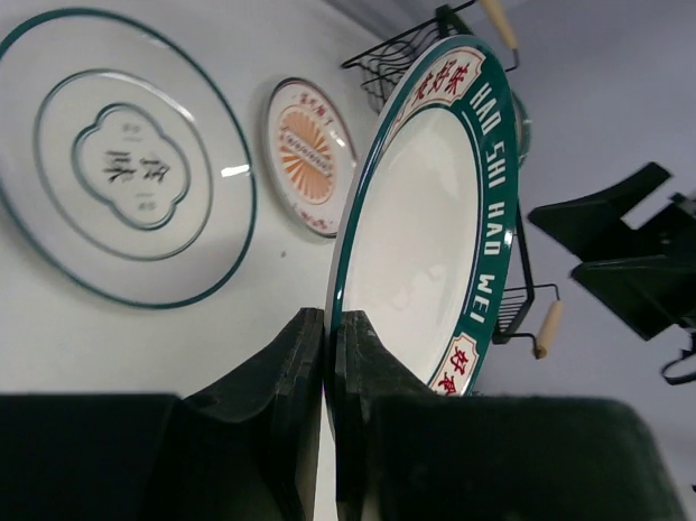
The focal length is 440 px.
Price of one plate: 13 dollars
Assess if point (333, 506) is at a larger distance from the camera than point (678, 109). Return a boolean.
False
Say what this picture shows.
A dark gripper holds a white plate with a green lettered rim above a pale surface where other plates and a black wire rack sit.
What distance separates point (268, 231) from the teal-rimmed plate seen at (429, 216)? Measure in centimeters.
roughly 22.9cm
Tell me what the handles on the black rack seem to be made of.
Light-coloured wood
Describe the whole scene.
A gripper with dark fingers grasps a white plate by its edge, and the plate's wide green rim carries white letters and red characters. On the pale surface to the left lie a larger white plate with thin teal lines and a smaller one with an orange sunburst design. Behind the held plate is a black wire rack with light wooden handles, and another dark gripper-like device is at the right.
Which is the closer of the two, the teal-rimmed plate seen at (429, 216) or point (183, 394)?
The nearer one is the teal-rimmed plate seen at (429, 216).
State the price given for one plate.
One plate is priced at 13 dollars.
